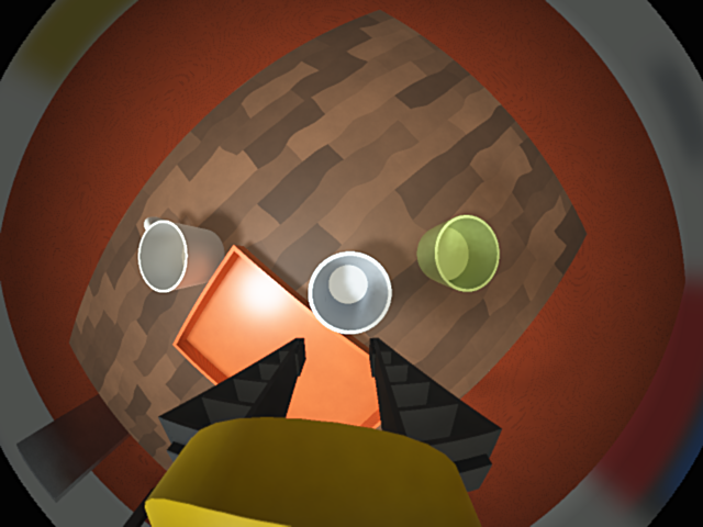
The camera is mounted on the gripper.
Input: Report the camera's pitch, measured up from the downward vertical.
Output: 3°
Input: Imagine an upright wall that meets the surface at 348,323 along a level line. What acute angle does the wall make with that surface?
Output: 9°
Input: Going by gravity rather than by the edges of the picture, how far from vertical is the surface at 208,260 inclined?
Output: 1°
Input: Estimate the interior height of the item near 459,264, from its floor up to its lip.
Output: 2.4 in
